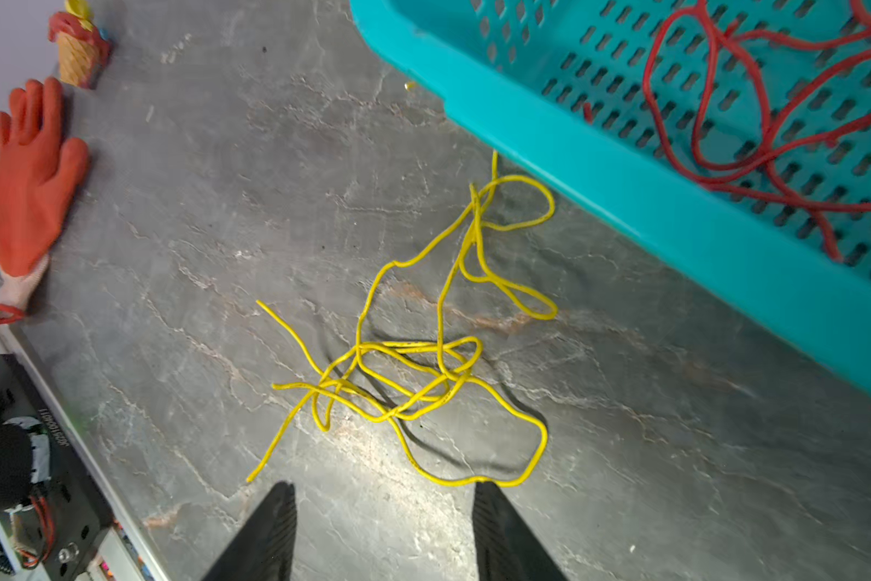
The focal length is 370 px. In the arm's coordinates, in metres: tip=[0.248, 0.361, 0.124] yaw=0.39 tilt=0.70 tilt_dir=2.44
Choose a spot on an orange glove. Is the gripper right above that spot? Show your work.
Orange glove: at (40, 166)
Going straight down, the gripper lands at: (455, 421)
Gap right in the picture ≈ -0.370 m
Gap up in the picture ≈ 0.192 m
Picture right, in the arm's axes = (cos(yaw), sin(yaw)) = (cos(0.39), sin(0.39)) = (0.925, 0.380)
Picture up, in the arm's axes = (-sin(yaw), cos(yaw)) = (-0.380, 0.925)
Move = gap right * picture right + gap up * picture up = -0.370 * (0.925, 0.380) + 0.192 * (-0.380, 0.925) = (-0.415, 0.037) m
Goal = tip + move = (0.248, 0.361) + (-0.415, 0.037) = (-0.167, 0.398) m
Length of the move = sqrt((-0.415)^2 + 0.037^2) = 0.417 m
Lined up (within 0.02 m)? 0.417 >= 0.02, so no
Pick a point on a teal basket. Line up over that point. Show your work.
Teal basket: at (521, 48)
Going straight down, the gripper lands at: (455, 421)
Gap right in the picture ≈ 0.044 m
Gap up in the picture ≈ 0.180 m
Picture right, in the arm's axes = (cos(yaw), sin(yaw)) = (cos(0.39), sin(0.39)) = (0.925, 0.380)
Picture up, in the arm's axes = (-sin(yaw), cos(yaw)) = (-0.380, 0.925)
Move = gap right * picture right + gap up * picture up = 0.044 * (0.925, 0.380) + 0.180 * (-0.380, 0.925) = (-0.028, 0.183) m
Goal = tip + move = (0.248, 0.361) + (-0.028, 0.183) = (0.220, 0.544) m
Length of the move = sqrt((-0.028)^2 + 0.183^2) = 0.185 m
Lined up to begin with (within 0.02 m)? 0.185 >= 0.02, so no
